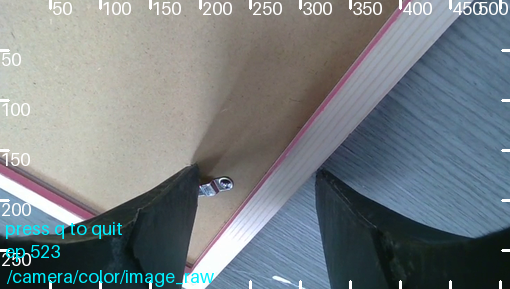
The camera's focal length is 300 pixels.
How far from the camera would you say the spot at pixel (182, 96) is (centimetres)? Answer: It's 13.1 centimeters away.
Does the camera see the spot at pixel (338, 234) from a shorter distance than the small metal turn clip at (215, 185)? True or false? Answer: True
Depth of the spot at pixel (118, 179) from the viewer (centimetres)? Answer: I'd say 16.9 centimeters.
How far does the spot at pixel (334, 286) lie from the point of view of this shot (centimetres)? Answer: Somewhere near 11.0 centimeters.
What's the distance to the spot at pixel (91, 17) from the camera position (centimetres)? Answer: 12.2 centimeters, roughly.
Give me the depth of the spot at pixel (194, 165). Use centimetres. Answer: Looks like 14.7 centimeters.
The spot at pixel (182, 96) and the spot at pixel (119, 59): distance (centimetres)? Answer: Close to 3.1 centimeters.
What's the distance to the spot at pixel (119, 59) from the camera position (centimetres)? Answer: Depth: 12.9 centimeters.
